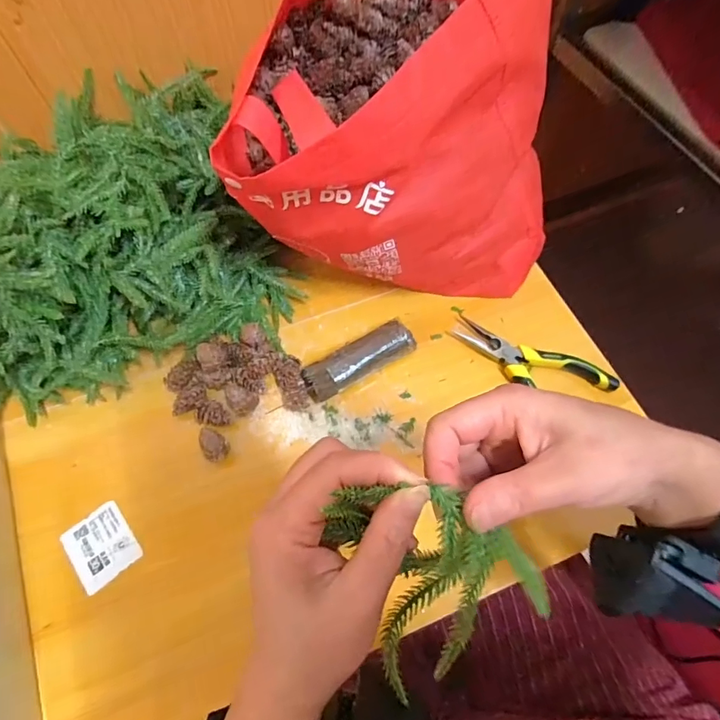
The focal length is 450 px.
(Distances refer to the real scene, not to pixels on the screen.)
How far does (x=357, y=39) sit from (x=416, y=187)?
222 millimetres

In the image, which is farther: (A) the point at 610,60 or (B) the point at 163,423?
(A) the point at 610,60

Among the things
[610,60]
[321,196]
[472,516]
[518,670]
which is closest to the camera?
[472,516]

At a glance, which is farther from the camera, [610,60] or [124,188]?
[610,60]

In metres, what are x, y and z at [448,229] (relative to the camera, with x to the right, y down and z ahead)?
(0.077, -0.113, 0.387)

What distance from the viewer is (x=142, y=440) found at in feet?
1.379

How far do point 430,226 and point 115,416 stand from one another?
343 mm

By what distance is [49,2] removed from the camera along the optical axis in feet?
1.382

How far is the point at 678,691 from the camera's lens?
0.368 m

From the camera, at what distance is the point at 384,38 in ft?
1.474

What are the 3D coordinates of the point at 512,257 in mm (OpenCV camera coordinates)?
(156, -105, 457)

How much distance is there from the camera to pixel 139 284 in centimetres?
39.2

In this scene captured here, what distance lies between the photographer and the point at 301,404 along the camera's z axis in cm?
41.2

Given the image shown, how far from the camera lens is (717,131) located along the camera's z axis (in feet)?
1.795

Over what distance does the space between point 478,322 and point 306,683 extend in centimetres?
36.9

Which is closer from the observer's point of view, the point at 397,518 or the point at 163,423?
the point at 397,518

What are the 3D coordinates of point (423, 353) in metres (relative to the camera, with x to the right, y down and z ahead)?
(0.064, -0.007, 0.453)

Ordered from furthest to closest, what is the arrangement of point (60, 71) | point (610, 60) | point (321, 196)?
point (610, 60), point (60, 71), point (321, 196)

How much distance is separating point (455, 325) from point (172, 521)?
0.327 m

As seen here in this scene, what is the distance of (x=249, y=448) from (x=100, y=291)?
0.642 ft

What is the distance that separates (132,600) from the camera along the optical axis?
0.366 metres

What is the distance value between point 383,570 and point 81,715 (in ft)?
1.022

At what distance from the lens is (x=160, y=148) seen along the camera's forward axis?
0.397m
